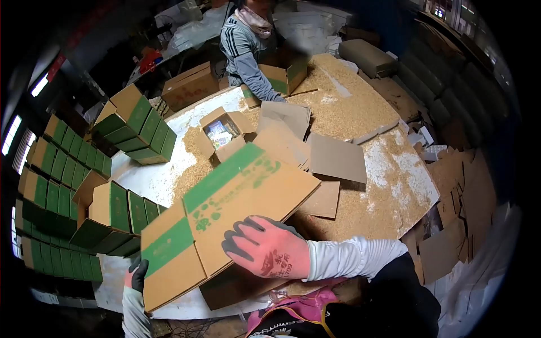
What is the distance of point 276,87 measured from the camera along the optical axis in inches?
36.81

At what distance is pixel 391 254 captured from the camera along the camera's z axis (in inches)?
8.70

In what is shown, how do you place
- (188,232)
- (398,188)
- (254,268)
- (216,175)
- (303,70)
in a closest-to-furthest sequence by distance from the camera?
(254,268) → (188,232) → (216,175) → (398,188) → (303,70)

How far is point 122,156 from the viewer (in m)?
1.016

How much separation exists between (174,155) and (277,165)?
789mm

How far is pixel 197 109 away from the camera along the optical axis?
1073 millimetres

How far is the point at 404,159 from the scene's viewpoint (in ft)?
2.151

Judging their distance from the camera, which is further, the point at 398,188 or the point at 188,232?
the point at 398,188

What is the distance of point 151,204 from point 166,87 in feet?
5.386

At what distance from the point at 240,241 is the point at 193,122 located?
96.5 centimetres

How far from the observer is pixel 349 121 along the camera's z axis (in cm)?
71.2

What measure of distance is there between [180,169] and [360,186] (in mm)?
901

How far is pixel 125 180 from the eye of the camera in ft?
3.059

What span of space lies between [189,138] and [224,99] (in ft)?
1.163

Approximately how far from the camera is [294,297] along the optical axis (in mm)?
488

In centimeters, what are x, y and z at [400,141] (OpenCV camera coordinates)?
(73.3, -13.4, 70.2)

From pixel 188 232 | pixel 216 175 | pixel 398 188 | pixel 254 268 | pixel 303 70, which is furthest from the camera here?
pixel 303 70

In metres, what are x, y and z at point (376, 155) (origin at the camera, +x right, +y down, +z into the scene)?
(0.542, -0.051, 0.699)

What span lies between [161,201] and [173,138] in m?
0.390

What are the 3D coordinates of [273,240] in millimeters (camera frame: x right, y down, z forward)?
(14, 99, 216)

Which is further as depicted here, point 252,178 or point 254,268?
point 252,178

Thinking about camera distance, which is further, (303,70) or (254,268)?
(303,70)

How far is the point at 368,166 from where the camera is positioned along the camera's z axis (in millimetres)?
682
